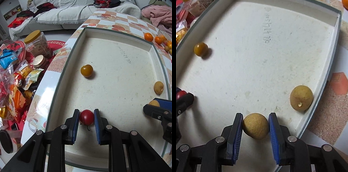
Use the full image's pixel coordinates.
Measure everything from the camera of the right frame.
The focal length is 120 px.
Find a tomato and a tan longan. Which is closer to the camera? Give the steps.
Tomato: pixel (201, 48), depth ≈ 16.3 cm
Tan longan: pixel (255, 125), depth ≈ 10.8 cm
Compare the depths: 10.8 < 16.3
Answer: tan longan
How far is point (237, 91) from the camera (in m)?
0.15
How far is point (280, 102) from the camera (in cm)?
13.5
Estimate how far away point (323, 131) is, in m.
0.12
